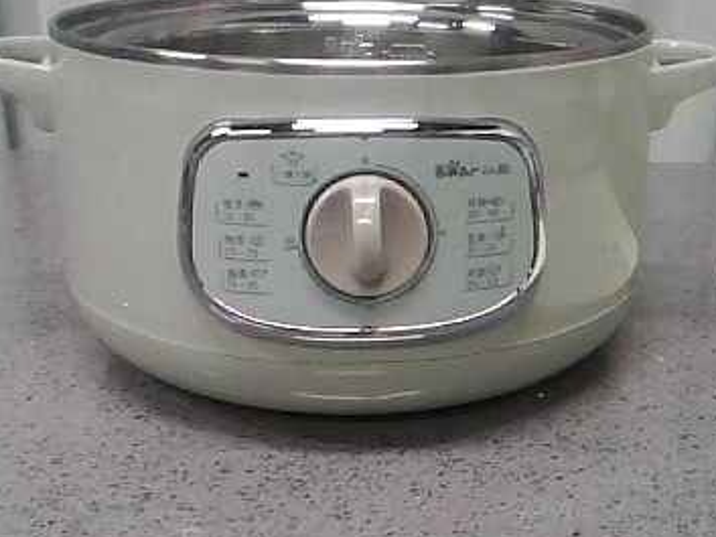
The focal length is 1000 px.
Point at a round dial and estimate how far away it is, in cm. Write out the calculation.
Pixel: (368, 225)
Edges: (305, 235), (428, 235)
Apparent span = 428 − 305 = 123 px
True span ≈ 3.9 cm
Distance from the camera = focal length × true span / apparent span = 1000 × 3.9 / 123 = 31.7 cm
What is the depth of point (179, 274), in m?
0.338
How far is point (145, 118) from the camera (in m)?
0.326
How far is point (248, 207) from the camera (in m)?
0.318
